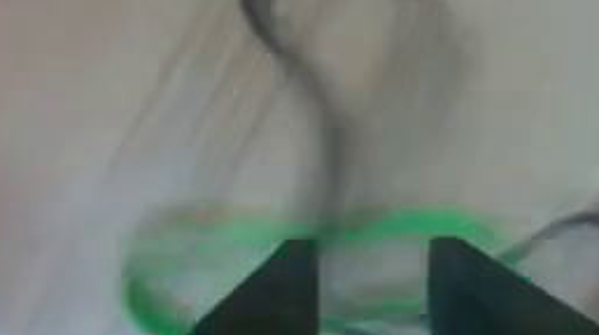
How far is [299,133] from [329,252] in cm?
2.6

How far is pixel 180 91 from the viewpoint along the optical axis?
145 mm

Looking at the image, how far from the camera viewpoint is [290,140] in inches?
5.82

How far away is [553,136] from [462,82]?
0.070 feet

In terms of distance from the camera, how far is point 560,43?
0.141 m

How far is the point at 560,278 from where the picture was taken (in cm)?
15.7

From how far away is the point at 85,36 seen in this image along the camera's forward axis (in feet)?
0.465

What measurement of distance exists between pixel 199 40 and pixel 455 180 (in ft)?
0.187

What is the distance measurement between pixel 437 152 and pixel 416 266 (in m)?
0.025

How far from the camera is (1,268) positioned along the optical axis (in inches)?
6.21

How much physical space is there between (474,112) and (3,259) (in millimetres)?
100

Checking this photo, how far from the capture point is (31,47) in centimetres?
14.2

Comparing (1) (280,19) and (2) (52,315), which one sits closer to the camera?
(1) (280,19)

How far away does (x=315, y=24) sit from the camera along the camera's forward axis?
0.140 metres

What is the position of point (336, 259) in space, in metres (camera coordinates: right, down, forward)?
(0.008, 0.019, 0.156)

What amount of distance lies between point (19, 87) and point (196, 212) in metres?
0.042

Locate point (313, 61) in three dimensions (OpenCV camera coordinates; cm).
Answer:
(0.3, -2.0, 14.3)

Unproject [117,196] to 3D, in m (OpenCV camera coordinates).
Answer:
(-0.036, 0.006, 0.152)

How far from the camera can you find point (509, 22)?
0.459ft
